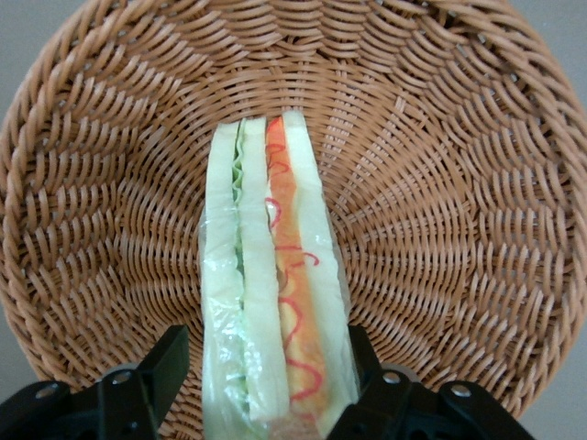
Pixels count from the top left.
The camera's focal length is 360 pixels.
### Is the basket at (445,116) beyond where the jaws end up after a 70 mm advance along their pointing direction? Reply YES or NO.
NO

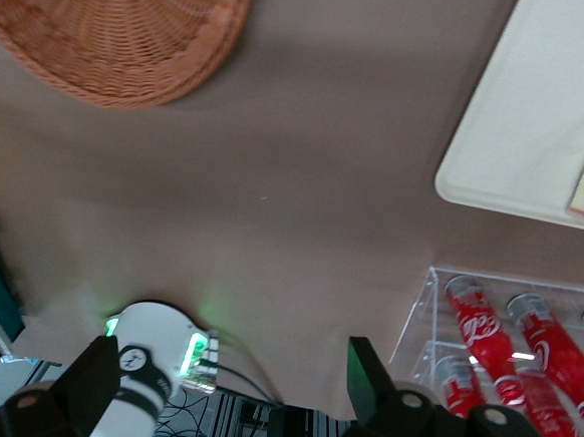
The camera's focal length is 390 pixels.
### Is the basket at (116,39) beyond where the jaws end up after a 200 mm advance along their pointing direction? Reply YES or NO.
YES

